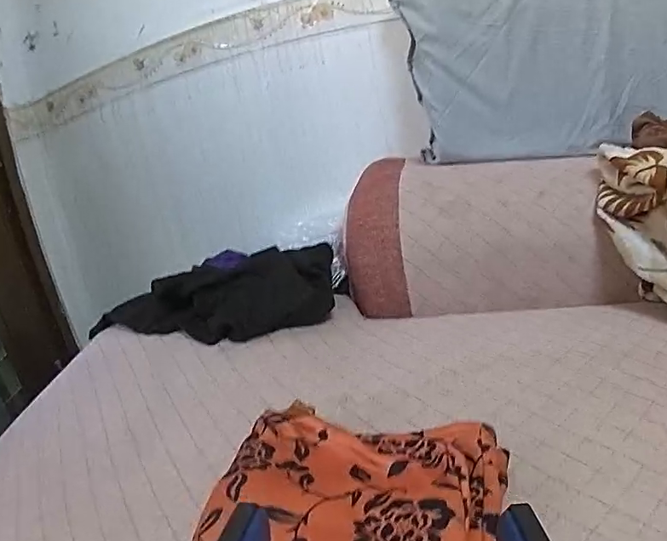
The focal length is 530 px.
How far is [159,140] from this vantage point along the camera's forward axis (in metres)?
1.16

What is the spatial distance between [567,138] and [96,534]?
0.92 m

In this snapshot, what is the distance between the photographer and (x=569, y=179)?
0.78 m

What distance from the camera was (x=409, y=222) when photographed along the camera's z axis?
82.7cm

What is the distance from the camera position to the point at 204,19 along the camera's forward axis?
3.416 ft

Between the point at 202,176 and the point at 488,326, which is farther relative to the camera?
the point at 202,176

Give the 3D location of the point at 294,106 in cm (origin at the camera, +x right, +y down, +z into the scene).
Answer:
(-8.7, -35.4, 107.8)

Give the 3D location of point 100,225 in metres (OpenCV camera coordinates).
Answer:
(-0.613, -0.138, 1.277)

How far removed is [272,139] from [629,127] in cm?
71.9

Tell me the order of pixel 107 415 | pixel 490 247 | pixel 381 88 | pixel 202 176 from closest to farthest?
1. pixel 107 415
2. pixel 490 247
3. pixel 381 88
4. pixel 202 176

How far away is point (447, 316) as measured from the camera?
797 millimetres

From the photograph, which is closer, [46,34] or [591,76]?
[591,76]

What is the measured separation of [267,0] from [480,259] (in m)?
0.71

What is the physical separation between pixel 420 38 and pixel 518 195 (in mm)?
350

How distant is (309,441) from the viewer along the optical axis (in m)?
0.46

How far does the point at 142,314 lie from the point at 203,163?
0.40 meters

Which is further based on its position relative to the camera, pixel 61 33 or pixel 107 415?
pixel 61 33

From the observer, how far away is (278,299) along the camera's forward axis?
0.80 m

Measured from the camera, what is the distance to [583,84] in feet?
2.68

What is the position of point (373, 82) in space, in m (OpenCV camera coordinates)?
(0.075, -0.393, 1.024)

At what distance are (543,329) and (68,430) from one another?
68.7cm

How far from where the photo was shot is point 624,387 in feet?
1.66

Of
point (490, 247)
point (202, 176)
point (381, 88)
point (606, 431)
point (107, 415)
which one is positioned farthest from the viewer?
point (202, 176)
